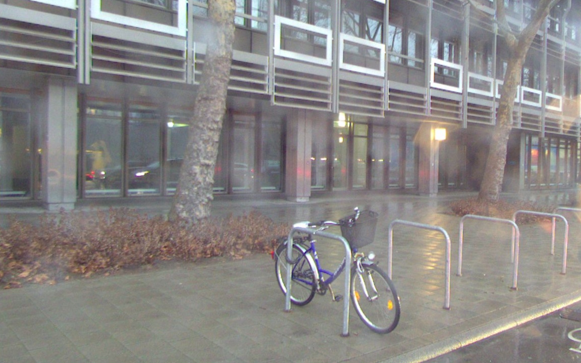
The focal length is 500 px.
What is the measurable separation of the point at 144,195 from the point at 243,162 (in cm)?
436

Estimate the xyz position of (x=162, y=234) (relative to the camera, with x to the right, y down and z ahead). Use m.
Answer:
(-1.72, 0.68, 6.99)

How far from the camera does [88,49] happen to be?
37.1 feet

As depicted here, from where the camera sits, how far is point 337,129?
24725 mm

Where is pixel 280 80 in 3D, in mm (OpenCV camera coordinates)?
(-295, -3091, 15888)

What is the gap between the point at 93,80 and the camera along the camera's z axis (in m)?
13.1

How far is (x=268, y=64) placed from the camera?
14311 mm

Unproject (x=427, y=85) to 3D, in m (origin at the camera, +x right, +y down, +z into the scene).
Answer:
(5.31, -3.59, 18.94)

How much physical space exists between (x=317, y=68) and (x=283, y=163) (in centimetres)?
551

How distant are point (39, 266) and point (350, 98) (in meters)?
13.0

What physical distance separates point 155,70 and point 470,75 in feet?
55.4

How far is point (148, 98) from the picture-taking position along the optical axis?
16653 mm

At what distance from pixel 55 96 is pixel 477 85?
1792cm

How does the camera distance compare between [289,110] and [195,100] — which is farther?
[289,110]

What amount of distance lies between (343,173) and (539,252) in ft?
52.6

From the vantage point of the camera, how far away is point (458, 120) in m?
22.1

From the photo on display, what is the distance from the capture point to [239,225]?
28.7ft

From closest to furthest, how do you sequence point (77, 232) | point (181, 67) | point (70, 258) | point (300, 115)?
point (70, 258), point (77, 232), point (181, 67), point (300, 115)

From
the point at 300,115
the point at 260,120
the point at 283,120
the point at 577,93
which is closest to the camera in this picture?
the point at 300,115

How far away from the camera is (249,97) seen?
15496 millimetres

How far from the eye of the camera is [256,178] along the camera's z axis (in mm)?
19292

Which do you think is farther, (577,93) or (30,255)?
(577,93)

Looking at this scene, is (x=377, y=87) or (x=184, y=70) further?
(x=377, y=87)
